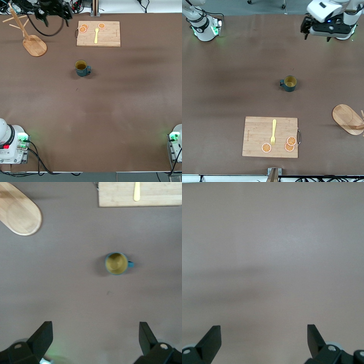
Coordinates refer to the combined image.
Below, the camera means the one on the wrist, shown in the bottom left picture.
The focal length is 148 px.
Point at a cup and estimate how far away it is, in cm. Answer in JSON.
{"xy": [116, 263], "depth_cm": 58.4}
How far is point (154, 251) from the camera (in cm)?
62.1
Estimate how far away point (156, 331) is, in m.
0.68
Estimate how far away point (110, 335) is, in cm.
67.6
